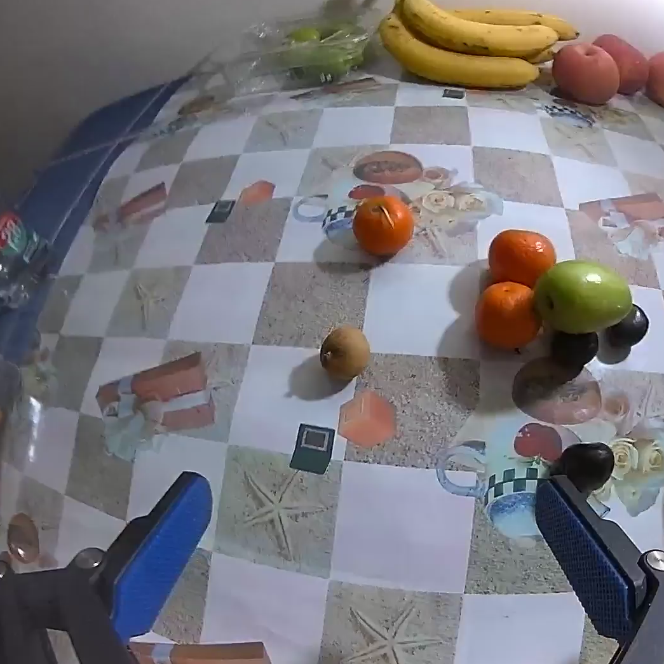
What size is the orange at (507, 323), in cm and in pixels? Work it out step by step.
Physical span ≈ 3.5 cm
Endpoints: (507, 281), (507, 349)
Apparent span = 349 - 281 = 68 px
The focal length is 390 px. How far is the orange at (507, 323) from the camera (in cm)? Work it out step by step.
Depth = focal length * physical span / apparent span = 390 * 3.5 / 68 = 20.1 cm
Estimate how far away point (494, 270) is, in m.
0.208
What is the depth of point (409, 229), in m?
0.226
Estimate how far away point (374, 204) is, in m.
0.218
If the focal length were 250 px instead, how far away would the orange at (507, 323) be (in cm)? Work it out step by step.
Depth = focal length * physical span / apparent span = 250 * 3.5 / 68 = 12.9 cm
